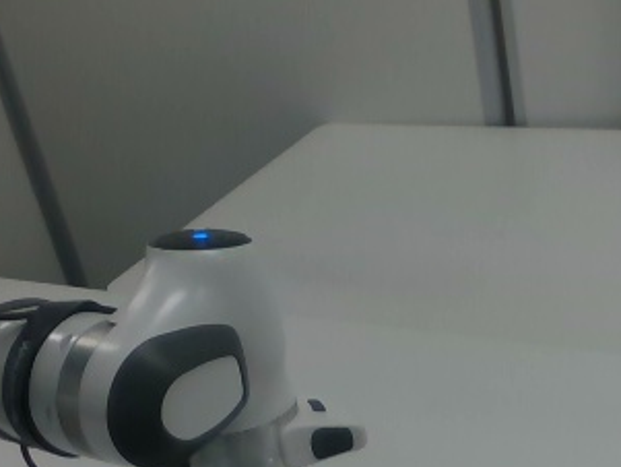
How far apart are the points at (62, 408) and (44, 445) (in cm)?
5.9
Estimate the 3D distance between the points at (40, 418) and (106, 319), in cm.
7.6
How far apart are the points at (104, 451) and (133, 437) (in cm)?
2.5
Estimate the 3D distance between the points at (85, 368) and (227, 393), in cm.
9.3
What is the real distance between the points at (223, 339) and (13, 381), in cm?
13.7
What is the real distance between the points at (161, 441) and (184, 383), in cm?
3.8
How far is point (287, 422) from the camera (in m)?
0.879
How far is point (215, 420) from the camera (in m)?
0.804
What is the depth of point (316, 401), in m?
0.919
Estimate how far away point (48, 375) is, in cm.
78.6
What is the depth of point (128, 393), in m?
0.759
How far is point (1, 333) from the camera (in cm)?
81.6
